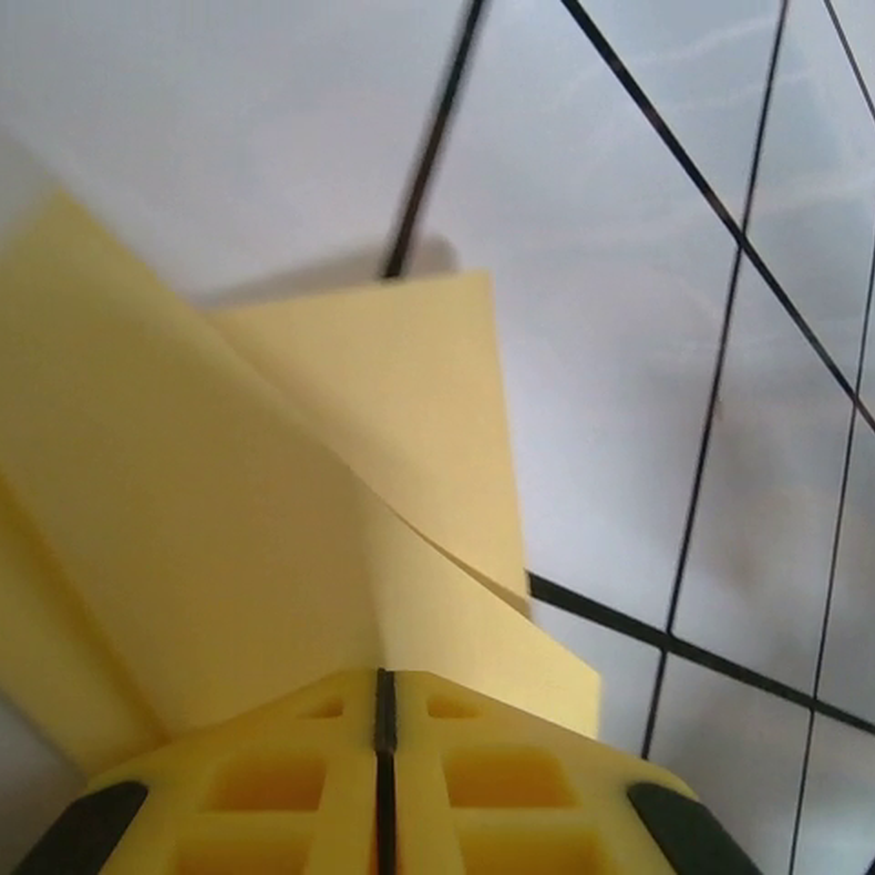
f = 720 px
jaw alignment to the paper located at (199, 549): 2.1 cm to the left and 2.6 cm up
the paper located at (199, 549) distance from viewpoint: 8.1 cm
